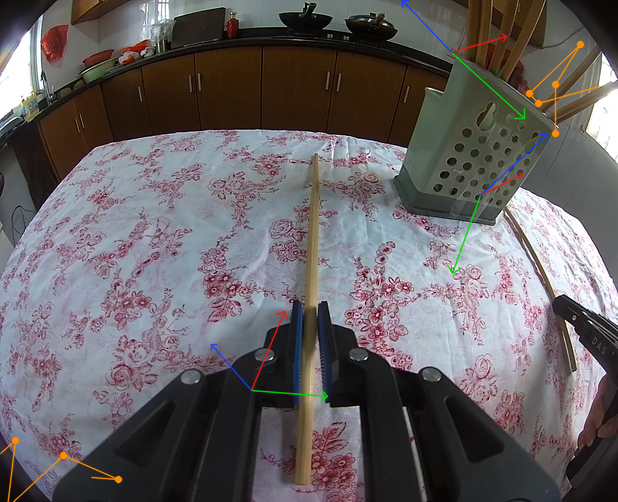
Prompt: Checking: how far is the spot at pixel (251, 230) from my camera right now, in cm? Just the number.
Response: 16.5

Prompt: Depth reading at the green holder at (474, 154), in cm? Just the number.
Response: 14.6

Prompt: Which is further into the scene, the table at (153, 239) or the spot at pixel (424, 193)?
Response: spot at pixel (424, 193)

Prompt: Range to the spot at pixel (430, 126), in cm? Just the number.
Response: 15.2

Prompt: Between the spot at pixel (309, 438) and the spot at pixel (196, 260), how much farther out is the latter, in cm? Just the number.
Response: 5.8

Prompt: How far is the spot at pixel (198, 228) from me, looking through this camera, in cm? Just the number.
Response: 16.1

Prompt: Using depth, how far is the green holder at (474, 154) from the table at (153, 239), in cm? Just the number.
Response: 26.0

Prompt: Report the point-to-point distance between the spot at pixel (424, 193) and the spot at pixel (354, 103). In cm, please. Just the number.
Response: 118.7

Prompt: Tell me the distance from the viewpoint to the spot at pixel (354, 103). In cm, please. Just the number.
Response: 108.7

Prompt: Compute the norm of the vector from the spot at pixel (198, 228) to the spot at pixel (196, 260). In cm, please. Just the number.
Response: 2.9

